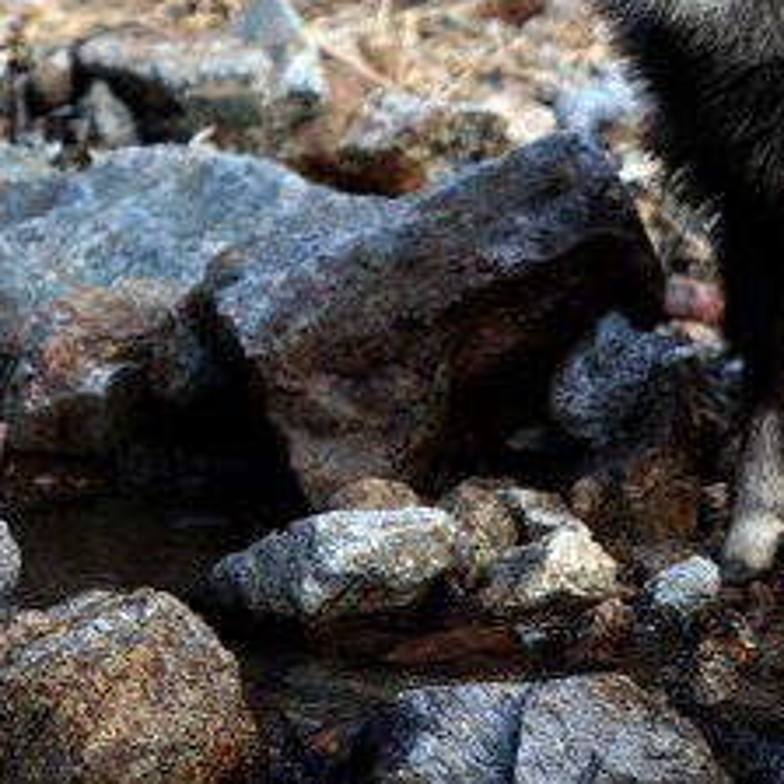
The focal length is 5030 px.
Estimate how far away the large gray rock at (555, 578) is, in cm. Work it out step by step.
Opposite edges: (473, 601), (615, 560)
Physical size: about 32.3 cm
Apparent size = sqrt((615 - 473)^2 + (601 - 560)^2) = 148 px
Depth = focal length * physical size / apparent size = 5030 * 32.3 / 148 = 1097.8 cm
